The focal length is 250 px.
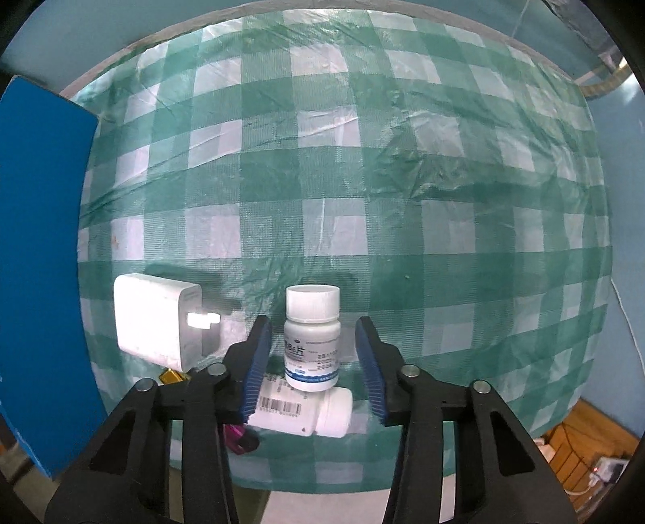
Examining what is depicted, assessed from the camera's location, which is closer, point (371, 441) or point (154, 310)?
point (154, 310)

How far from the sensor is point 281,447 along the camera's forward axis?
5.30 inches

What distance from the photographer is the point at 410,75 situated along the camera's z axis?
4.67 inches

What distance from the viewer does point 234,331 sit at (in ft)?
0.434

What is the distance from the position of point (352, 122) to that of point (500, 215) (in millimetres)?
107

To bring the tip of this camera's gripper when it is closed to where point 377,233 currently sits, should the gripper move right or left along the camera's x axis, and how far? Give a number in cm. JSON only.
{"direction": "right", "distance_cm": 3.3}

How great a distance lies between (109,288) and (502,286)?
0.877ft

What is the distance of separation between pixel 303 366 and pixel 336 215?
7.6 centimetres

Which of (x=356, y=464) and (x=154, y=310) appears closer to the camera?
(x=154, y=310)

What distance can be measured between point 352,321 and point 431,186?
87mm

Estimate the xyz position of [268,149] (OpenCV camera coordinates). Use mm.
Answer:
(-24, -62, 127)

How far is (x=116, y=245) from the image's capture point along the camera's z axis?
13.4 centimetres

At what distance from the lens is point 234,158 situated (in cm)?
12.8

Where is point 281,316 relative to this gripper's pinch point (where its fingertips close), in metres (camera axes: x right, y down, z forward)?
(-0.018, -0.006, 0.001)

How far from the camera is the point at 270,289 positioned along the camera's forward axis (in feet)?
0.428

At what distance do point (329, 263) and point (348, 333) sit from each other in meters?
0.040

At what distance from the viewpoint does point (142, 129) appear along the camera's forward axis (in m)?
0.130

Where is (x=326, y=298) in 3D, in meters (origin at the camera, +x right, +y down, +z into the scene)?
(0.006, 0.016, 0.106)

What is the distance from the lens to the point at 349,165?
0.410 ft

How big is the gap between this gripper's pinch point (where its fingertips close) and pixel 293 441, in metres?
0.085

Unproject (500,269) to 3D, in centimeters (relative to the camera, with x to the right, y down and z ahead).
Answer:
(11.7, 0.6, 12.2)

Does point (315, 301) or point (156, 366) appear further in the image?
point (156, 366)

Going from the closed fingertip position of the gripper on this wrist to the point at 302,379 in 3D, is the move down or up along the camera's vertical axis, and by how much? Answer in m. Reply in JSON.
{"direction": "down", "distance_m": 0.018}

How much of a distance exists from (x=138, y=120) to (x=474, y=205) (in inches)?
9.30

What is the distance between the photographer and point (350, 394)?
0.373 ft
